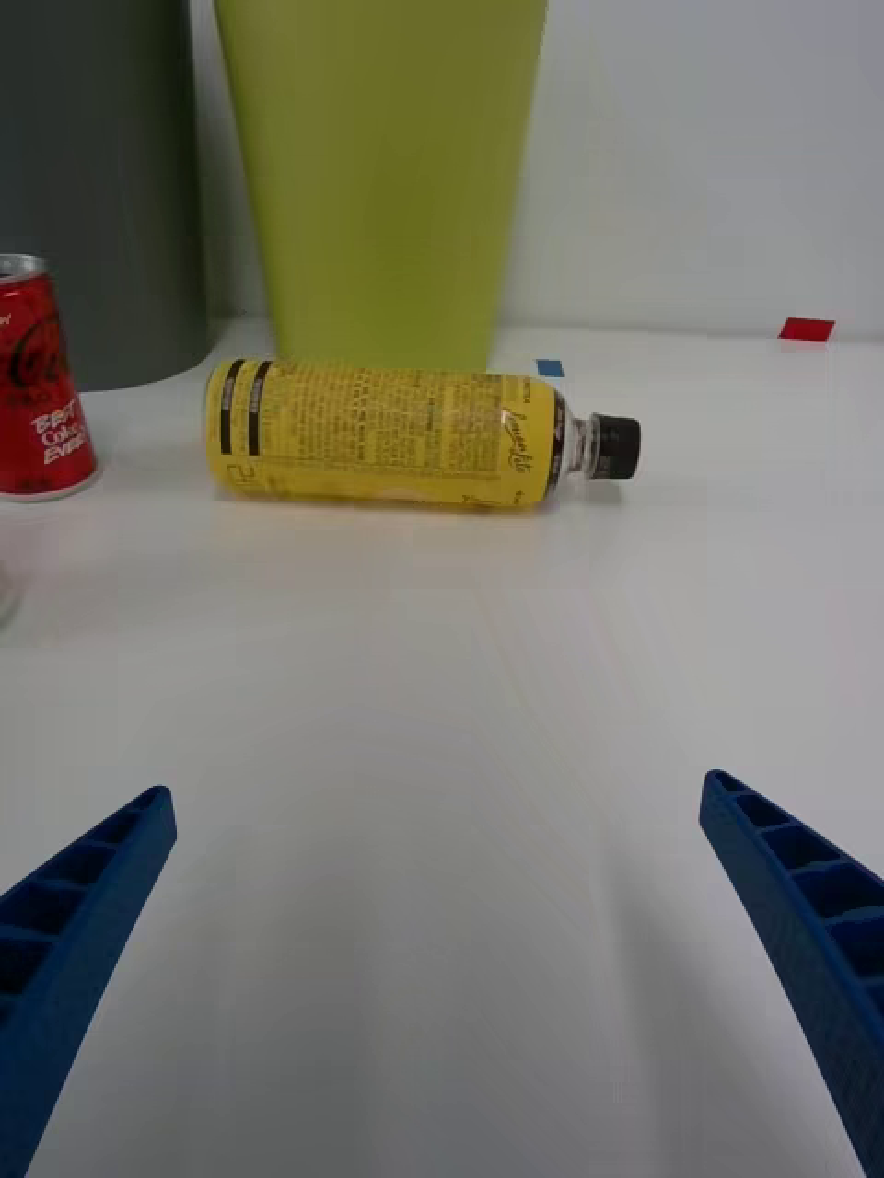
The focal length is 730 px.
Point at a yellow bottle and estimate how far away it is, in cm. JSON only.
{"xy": [415, 435], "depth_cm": 32.9}
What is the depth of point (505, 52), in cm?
38.6
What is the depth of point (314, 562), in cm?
32.4
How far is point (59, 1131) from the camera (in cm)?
15.0
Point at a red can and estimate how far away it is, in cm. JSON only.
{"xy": [39, 400], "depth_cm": 33.1}
